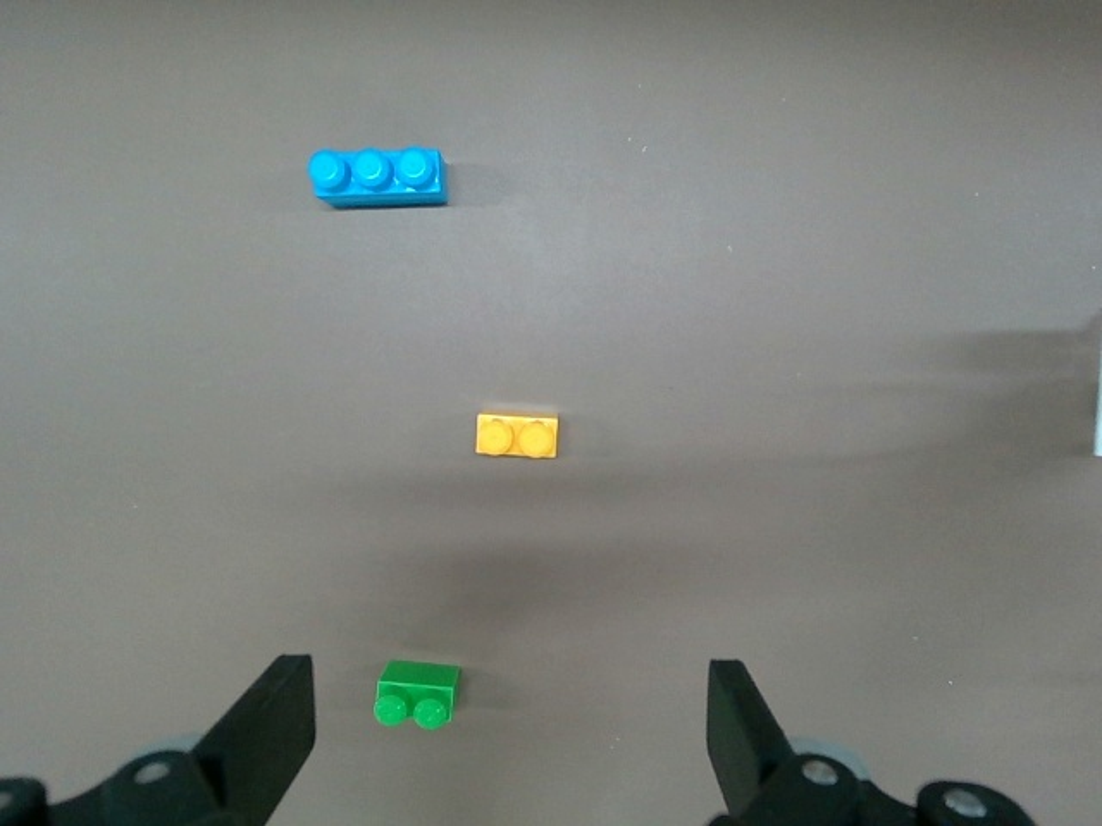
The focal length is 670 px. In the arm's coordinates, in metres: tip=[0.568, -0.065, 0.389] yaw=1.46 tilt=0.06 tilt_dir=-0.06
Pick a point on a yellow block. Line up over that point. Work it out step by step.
Yellow block: pixel (519, 436)
Where the gripper would land: (541, 431)
Gap right in the picture: about -0.017 m
Gap up in the picture: about -0.003 m
Picture right, in the arm's axes = (cos(yaw), sin(yaw)) = (cos(1.46), sin(1.46)) = (0.111, 0.994)
Picture up, in the arm's axes = (-sin(yaw), cos(yaw)) = (-0.994, 0.111)
Move = gap right * picture right + gap up * picture up = -0.017 * (0.111, 0.994) + (-0.003) * (-0.994, 0.111) = (0.001, -0.017) m
Goal = tip + move = (0.568, -0.065) + (0.001, -0.017) = (0.569, -0.082) m
Length of the move = sqrt(0.001^2 + (-0.017)^2) = 0.017 m
Lined up before moving (within 0.02 m)? 0.017 < 0.02, so yes
